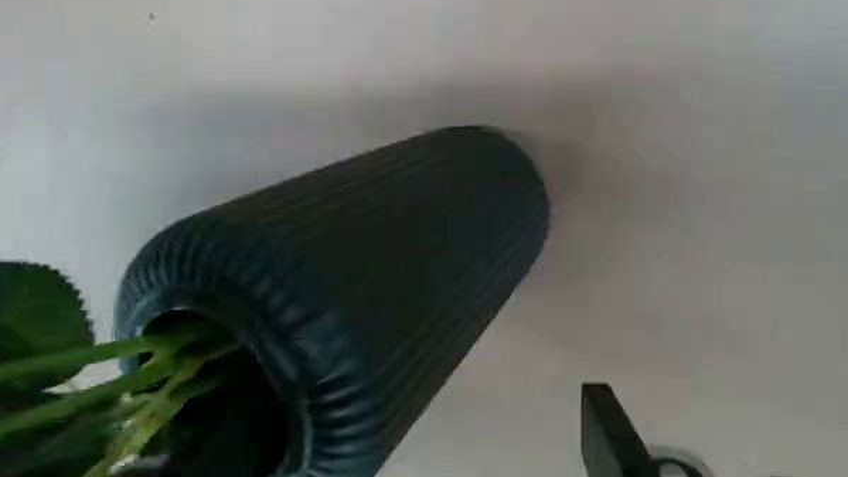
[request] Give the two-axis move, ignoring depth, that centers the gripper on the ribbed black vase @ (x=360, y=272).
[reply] left by 0.018 metres; up by 0.033 metres
